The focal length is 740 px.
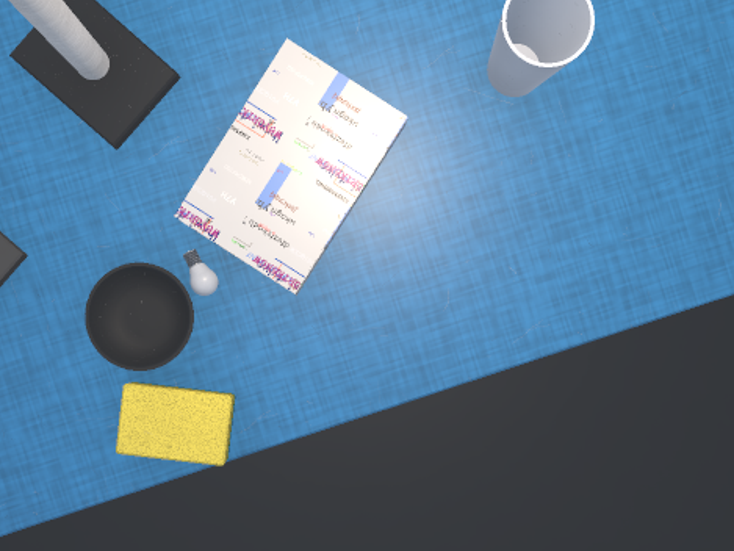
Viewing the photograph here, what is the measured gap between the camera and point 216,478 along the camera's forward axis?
1.289m

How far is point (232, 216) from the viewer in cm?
65.2

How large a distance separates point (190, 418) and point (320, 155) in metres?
0.258

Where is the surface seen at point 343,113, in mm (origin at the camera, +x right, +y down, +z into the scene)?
(-21, -141, 664)

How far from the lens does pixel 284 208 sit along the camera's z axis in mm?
655

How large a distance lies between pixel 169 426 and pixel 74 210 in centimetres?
21.7

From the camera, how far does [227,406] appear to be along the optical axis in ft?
2.103

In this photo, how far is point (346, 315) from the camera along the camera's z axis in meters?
0.679

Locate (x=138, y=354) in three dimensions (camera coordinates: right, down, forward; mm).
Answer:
(-207, 71, 658)

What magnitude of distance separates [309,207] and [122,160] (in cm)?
17.9

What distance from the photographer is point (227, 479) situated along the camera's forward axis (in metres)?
1.290

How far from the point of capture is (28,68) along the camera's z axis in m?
0.668

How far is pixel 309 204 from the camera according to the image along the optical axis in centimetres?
65.6

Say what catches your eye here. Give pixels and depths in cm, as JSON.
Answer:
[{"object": "book", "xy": [291, 166], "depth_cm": 65.8}, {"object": "bulb", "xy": [201, 274], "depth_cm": 65.3}]
